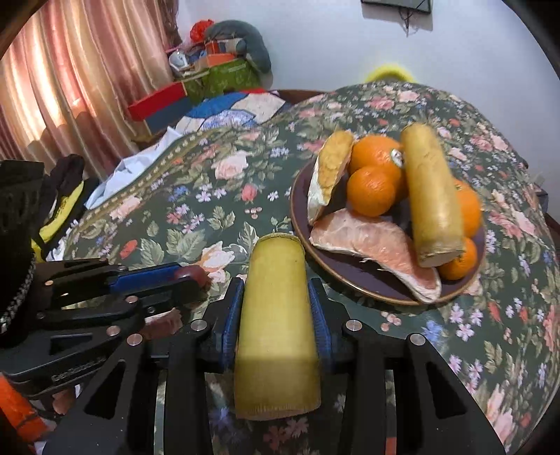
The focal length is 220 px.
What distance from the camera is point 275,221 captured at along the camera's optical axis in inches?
7.44

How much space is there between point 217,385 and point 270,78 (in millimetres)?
1785

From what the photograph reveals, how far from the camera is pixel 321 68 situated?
43.42 inches

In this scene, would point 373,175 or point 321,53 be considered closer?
point 373,175

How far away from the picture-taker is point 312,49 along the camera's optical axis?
40.11 inches

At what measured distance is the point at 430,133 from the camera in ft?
0.38

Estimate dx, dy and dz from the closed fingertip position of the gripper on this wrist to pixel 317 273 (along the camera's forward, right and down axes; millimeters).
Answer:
(25, 32, -7)

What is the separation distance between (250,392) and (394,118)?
0.45m

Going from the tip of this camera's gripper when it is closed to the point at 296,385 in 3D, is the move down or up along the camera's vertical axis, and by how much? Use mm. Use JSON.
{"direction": "down", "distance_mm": 18}

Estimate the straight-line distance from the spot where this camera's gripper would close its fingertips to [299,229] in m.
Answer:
0.05

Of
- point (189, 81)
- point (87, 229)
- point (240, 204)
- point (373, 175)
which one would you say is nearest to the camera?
point (373, 175)

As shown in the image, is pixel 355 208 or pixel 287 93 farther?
pixel 287 93

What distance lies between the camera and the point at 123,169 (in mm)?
596

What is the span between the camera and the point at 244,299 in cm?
10.5

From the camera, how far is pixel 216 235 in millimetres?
183

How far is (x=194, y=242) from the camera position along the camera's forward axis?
0.583 ft

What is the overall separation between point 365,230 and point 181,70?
1.77 meters

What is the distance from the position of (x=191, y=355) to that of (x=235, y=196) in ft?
0.57

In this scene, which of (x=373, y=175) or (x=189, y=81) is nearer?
(x=373, y=175)

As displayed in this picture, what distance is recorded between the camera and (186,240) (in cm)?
17.7

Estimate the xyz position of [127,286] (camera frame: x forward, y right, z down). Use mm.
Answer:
(120, -99, 37)

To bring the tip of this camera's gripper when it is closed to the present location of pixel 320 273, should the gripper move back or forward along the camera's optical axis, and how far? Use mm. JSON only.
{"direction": "forward", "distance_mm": 25}

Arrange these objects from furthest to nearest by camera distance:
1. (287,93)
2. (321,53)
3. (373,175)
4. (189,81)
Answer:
(189,81) > (321,53) > (287,93) > (373,175)

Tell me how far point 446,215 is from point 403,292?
0.183 feet

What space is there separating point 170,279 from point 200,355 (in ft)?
0.31

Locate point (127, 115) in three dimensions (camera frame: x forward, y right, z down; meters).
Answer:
(1.097, -1.015, -0.817)

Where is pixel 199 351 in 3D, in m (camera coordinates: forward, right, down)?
(0.067, -0.027, 0.043)
